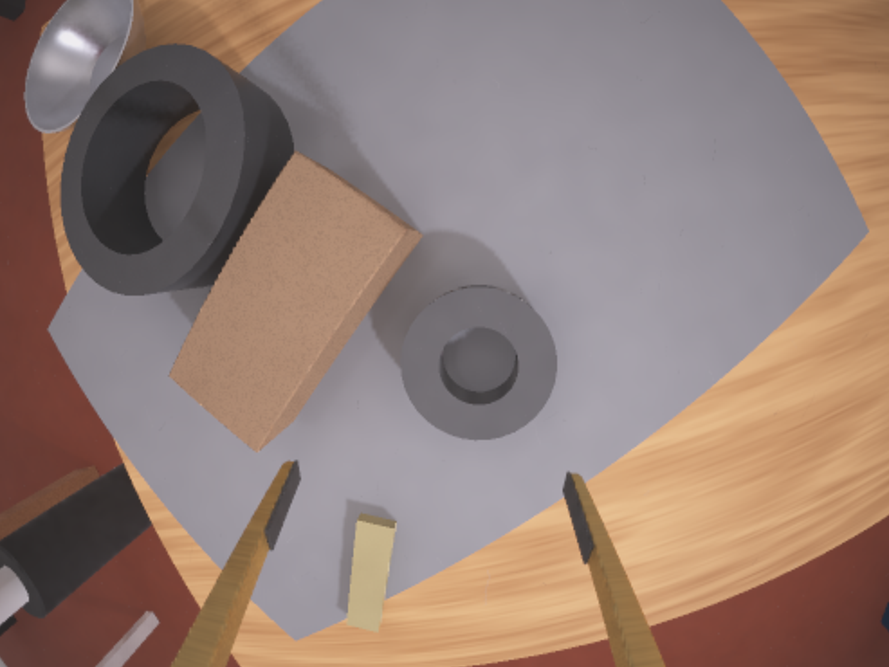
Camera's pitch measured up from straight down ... 10°
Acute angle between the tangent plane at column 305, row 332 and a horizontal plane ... 0°
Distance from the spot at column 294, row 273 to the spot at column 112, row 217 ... 11.3 centimeters
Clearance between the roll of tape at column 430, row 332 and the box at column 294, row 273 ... 2.0 centimeters
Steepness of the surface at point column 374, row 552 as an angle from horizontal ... 0°
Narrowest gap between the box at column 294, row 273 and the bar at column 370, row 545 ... 5.8 centimeters
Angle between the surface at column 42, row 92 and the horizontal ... 65°
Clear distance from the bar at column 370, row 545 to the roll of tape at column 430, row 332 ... 6.3 centimeters
